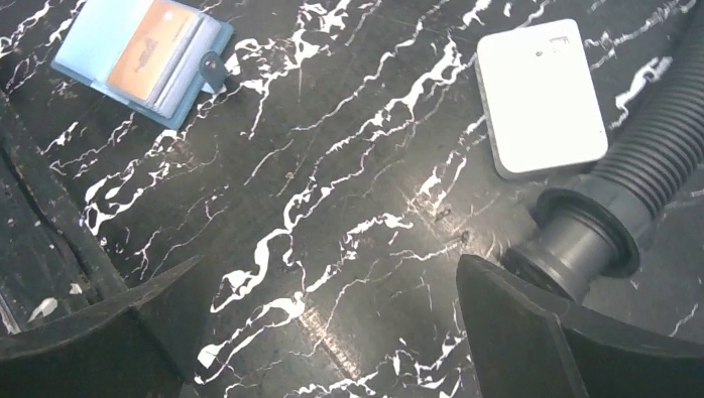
farther from camera: the spot at column 169, row 25 or the spot at column 492, row 233?
The spot at column 169, row 25.
farther from camera: the spot at column 146, row 380 or the spot at column 217, row 317?
The spot at column 217, row 317.
farther from camera: the spot at column 605, row 360 or the spot at column 74, row 173?
The spot at column 74, row 173.
distance from camera to the spot at column 108, row 357? (in inches)
3.1 inches.
Could you work out the distance between the spot at column 492, row 233 and the spot at column 605, row 360? (in inches)
10.1 inches.
distance from the spot at column 146, row 380 to the spot at column 217, row 317? (in inches)
10.0 inches.
